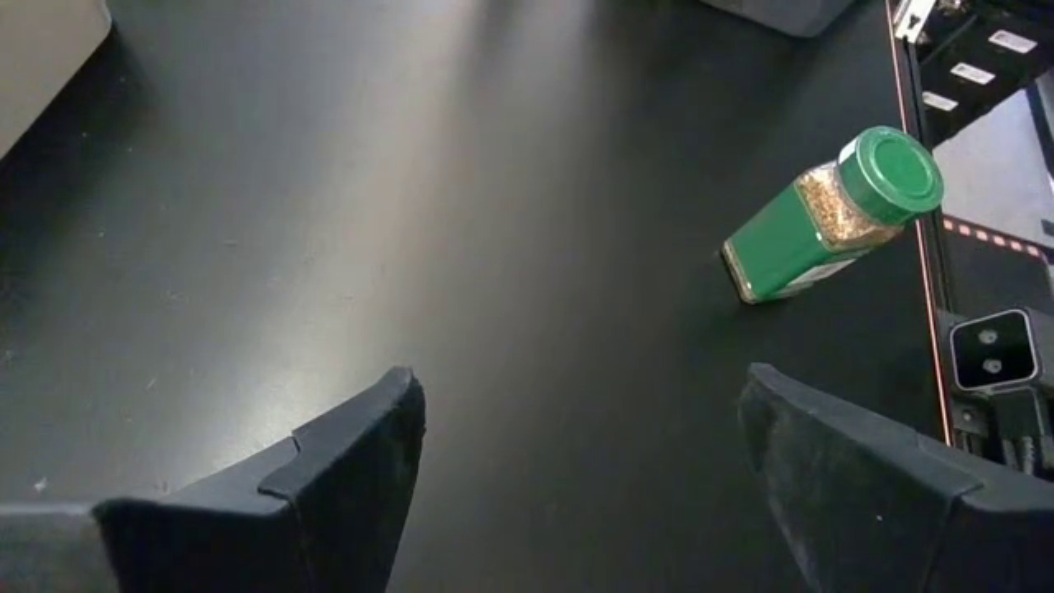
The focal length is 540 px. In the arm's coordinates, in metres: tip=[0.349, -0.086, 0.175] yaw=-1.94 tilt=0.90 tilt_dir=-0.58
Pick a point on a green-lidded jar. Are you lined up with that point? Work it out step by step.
Green-lidded jar: at (853, 198)
Spot straight below the gripper: (468, 509)
Offset right in the image ≈ 0.149 m
Offset up in the image ≈ 0.120 m
Image right, in the arm's axes = (cos(yaw), sin(yaw)) = (cos(-1.94), sin(-1.94)) = (-0.361, -0.933)
Image up, in the arm's axes = (-sin(yaw), cos(yaw)) = (0.933, -0.361)
Move = offset right * image right + offset up * image up = 0.149 * (-0.361, -0.933) + 0.120 * (0.933, -0.361) = (0.058, -0.182) m
Goal = tip + move = (0.349, -0.086) + (0.058, -0.182) = (0.407, -0.268) m
Distance to move = sqrt(0.058^2 + (-0.182)^2) = 0.191 m
Lined up (within 0.02 m)? 0.191 >= 0.02, so no
